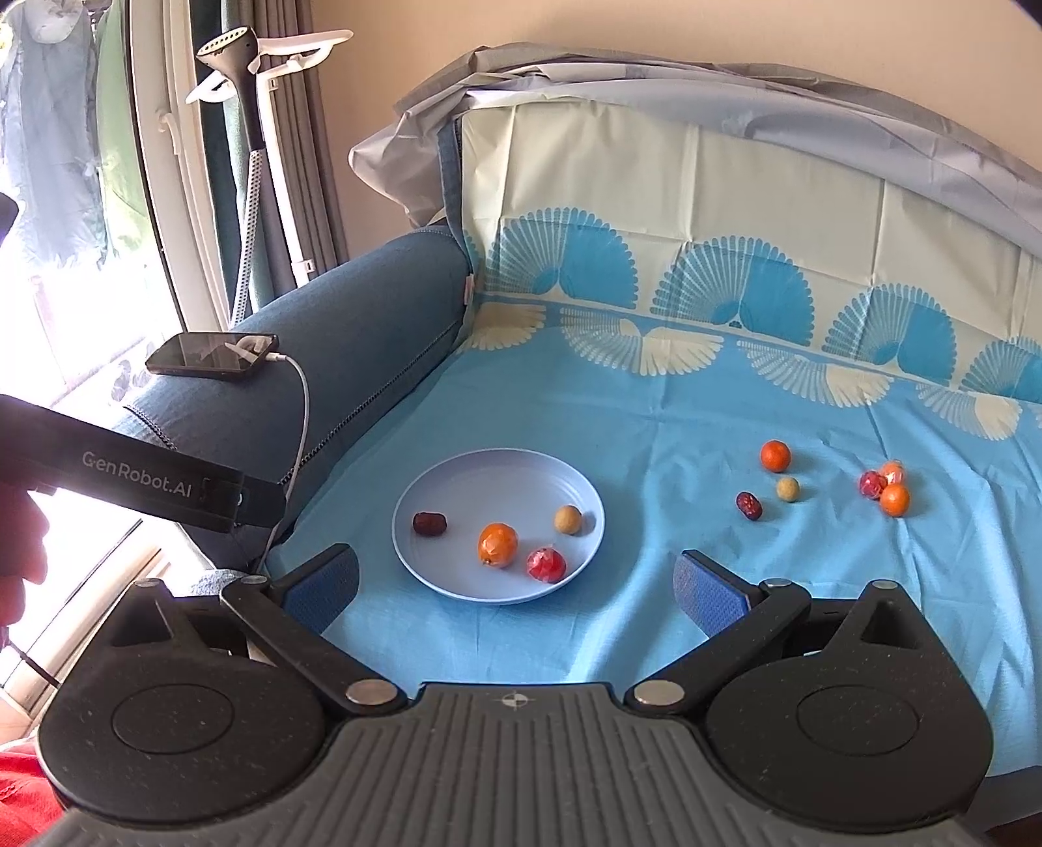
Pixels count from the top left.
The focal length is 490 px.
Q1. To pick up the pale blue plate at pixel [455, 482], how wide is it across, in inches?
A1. 7.8

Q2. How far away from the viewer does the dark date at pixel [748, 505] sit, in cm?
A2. 44.4

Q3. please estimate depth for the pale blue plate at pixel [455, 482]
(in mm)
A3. 502

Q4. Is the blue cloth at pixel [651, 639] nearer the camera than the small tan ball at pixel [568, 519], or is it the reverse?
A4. blue cloth

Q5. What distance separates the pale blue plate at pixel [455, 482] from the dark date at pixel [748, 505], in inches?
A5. 11.8

